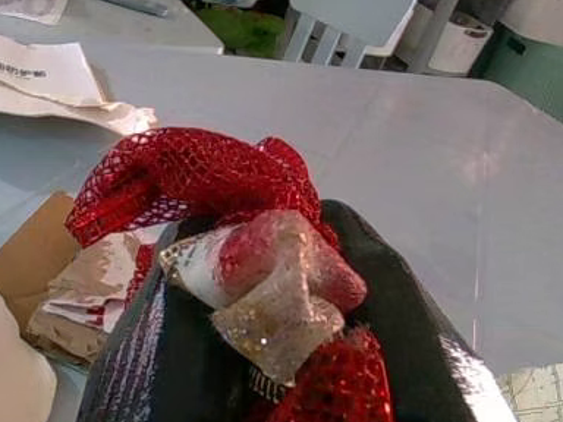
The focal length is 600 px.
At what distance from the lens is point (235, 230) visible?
66 mm

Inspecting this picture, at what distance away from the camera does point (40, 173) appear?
28.7 centimetres

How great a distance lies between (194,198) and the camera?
7.4 cm

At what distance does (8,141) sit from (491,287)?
0.282 metres

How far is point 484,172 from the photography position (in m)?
0.502

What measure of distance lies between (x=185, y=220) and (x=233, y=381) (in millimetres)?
23

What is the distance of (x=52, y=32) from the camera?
1064 millimetres

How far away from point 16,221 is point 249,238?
0.731ft

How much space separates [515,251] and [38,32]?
0.947m

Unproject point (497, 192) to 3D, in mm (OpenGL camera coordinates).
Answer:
(163, 15, -477)

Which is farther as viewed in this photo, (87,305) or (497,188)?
(497,188)

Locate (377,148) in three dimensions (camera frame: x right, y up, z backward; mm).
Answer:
(71, 48, -463)

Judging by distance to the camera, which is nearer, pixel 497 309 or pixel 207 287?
pixel 207 287

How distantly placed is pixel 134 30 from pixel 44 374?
112.5 centimetres

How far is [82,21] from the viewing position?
1152mm

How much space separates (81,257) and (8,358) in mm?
57

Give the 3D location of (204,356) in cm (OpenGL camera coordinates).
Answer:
(-0.8, -1.5, -6.1)

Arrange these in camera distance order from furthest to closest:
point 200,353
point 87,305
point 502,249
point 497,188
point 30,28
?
point 30,28 → point 497,188 → point 502,249 → point 87,305 → point 200,353

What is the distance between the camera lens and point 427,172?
0.461 meters

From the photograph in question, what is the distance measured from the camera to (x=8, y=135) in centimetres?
30.3

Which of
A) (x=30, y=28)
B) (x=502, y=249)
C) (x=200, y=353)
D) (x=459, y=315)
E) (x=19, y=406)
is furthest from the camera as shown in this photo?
(x=30, y=28)

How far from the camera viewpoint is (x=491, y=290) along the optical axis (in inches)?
14.02
